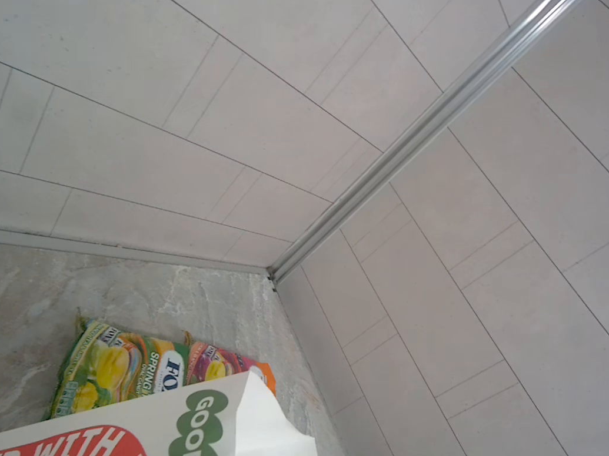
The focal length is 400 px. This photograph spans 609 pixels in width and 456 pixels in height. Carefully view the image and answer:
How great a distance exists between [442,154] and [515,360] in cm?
34.7

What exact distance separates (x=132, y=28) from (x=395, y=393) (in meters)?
0.640

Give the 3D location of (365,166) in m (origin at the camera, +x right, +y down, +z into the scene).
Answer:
(0.113, -0.103, 0.764)

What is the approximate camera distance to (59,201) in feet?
1.690

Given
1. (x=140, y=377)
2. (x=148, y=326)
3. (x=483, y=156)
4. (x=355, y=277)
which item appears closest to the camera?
(x=140, y=377)

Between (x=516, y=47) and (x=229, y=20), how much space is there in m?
0.472

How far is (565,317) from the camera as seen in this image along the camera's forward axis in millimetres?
575

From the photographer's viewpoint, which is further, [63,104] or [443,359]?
[443,359]

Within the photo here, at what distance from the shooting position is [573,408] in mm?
546

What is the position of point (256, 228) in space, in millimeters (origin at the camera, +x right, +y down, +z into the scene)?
(-94, 6, 754)

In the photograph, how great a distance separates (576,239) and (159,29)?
1.986 feet

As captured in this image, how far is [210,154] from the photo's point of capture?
573mm

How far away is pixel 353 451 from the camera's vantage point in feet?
2.358

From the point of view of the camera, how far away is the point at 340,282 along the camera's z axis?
0.800 metres

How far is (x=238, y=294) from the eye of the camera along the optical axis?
727mm

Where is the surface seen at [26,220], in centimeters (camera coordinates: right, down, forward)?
(-36.2, -0.8, 51.0)

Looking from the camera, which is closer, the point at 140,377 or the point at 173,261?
the point at 140,377

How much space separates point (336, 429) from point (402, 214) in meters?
0.414

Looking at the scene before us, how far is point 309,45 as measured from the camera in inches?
20.59

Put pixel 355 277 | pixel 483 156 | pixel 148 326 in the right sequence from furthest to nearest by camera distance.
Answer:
1. pixel 355 277
2. pixel 483 156
3. pixel 148 326

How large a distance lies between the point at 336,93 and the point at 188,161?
0.232 m

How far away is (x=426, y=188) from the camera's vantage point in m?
0.731

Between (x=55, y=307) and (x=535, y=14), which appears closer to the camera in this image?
(x=55, y=307)
